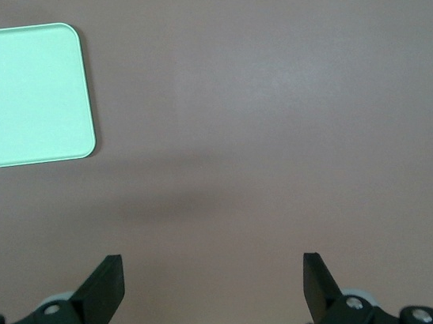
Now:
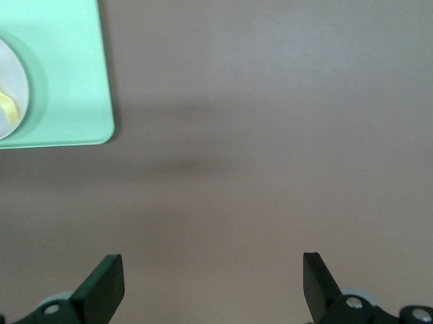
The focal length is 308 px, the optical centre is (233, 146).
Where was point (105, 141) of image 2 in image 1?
[87, 155]
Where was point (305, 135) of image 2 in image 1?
[260, 139]
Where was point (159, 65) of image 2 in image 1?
[133, 87]
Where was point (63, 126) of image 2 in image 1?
[50, 144]
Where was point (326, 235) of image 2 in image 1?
[288, 228]
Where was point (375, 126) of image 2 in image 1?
[319, 127]
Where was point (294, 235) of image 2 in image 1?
[260, 230]
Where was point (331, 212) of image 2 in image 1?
[290, 207]
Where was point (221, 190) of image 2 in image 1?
[192, 192]
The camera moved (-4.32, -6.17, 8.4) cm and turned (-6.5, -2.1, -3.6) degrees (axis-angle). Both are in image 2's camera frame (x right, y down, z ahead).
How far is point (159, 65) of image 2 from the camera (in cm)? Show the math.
Same point in image 1: (133, 87)
Lens distortion: small
With the camera's turn undone = (133, 87) rotated by (6.5, 2.1, 3.6) degrees = (148, 45)
Shift in y = 45 - 65 = -20 px
Pixels from centre = 45 - 146 = -101 px
Depth = (focal length × move down - pixels from centre × move ahead) / shift = (308 × (-6.17) - (-101) × 8.4) / (-20) = (-1900.36 - (-848.4)) / (-20) = -1051.96 / (-20) = 52.6 cm
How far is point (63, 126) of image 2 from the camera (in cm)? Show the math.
Same point in image 1: (50, 144)
Lens distortion: small
With the camera's turn undone = (50, 144) rotated by (6.5, 2.1, 3.6) degrees = (65, 98)
Shift in y = 98 - 126 = -28 px
Pixels from centre = 98 - 146 = -48 px
Depth = (focal length × move down - pixels from centre × move ahead) / shift = (308 × (-6.17) - (-48) × 8.4) / (-28) = (-1900.36 - (-403.2)) / (-28) = -1497.16 / (-28) = 53.5 cm
